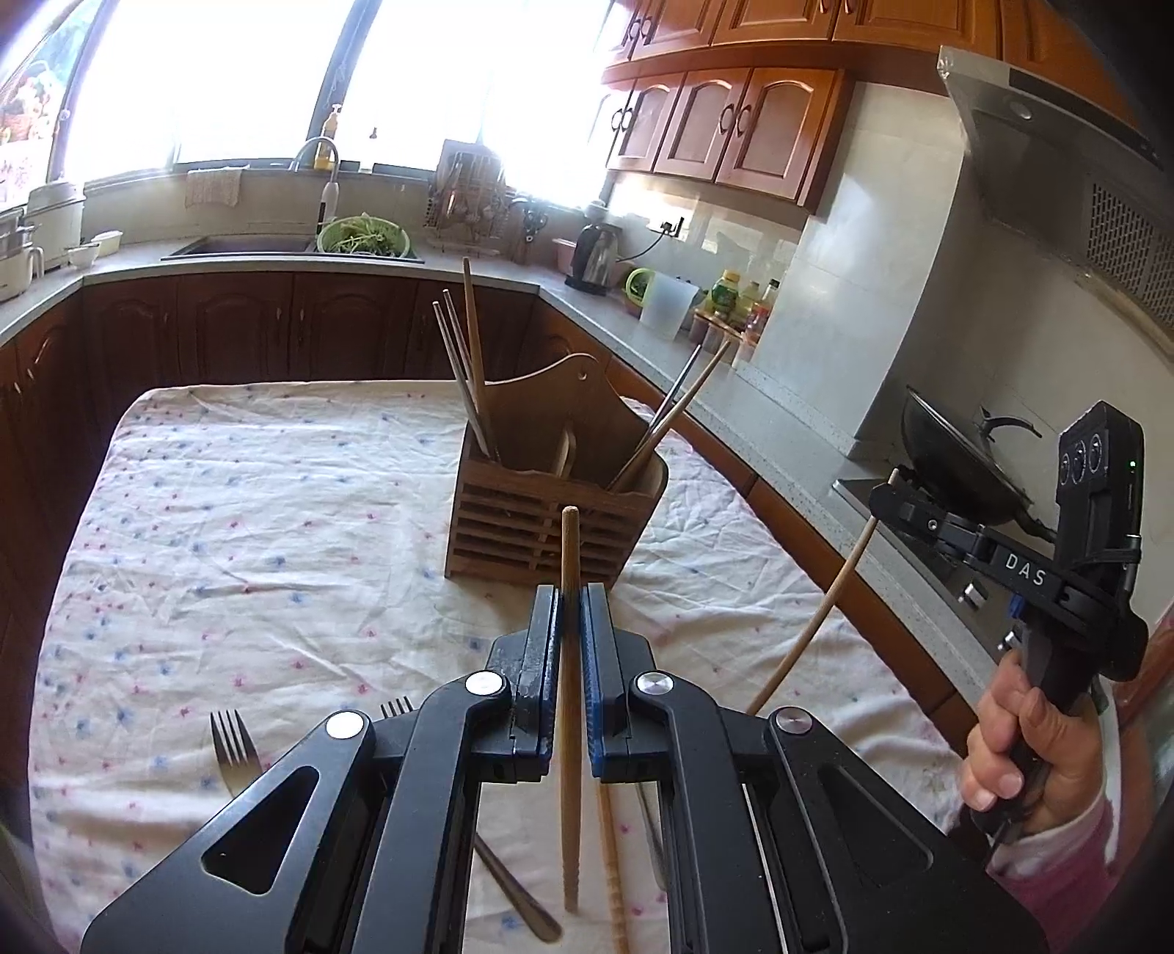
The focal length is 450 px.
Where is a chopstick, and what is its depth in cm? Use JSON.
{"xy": [629, 472], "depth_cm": 35.6}
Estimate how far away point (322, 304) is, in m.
1.034
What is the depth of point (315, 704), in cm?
23.0
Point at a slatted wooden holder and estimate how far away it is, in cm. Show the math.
Position in the image: (503, 531)
Edge pixels: (460, 458), (666, 482)
Span in the image = sqrt((666 - 460)^2 + (482 - 458)^2) = 207 px
Real span: about 14.7 cm
Distance = focal length * real span / span in the image = 450 * 14.7 / 207 = 32.0 cm
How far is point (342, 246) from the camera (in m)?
1.144
